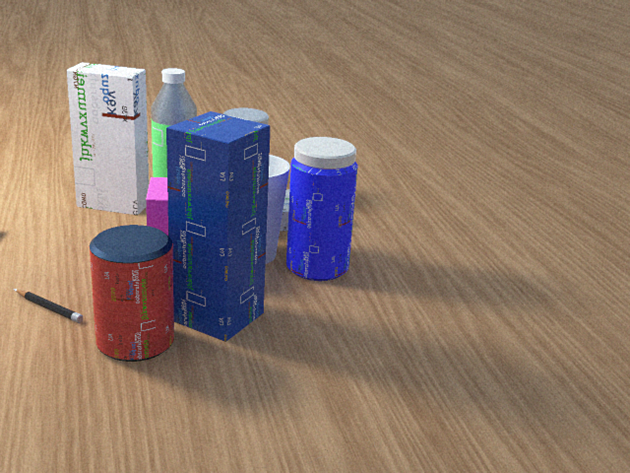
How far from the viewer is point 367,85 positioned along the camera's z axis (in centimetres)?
171.9

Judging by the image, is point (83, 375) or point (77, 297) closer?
point (83, 375)

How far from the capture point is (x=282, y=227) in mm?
1024

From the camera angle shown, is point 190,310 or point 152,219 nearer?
point 190,310

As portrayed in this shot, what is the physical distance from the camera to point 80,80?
3.222 ft

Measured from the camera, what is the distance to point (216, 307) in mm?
778

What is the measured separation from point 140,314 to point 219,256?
0.090m

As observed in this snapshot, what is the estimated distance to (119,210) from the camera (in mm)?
1046

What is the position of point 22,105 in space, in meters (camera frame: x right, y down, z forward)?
(-0.525, -0.234, 1.442)

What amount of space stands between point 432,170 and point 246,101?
46.0cm

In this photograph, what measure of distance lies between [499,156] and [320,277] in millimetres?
566

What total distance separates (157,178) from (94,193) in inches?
7.09

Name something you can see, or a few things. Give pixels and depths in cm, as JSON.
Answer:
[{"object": "box", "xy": [218, 221], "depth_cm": 73.8}]

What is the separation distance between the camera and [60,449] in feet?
2.084

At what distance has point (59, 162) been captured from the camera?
1202 mm

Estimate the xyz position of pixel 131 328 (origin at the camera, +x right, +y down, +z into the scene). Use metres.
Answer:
(-0.167, 0.084, 0.729)

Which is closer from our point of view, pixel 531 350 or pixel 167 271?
pixel 167 271

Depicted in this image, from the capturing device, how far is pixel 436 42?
2169mm
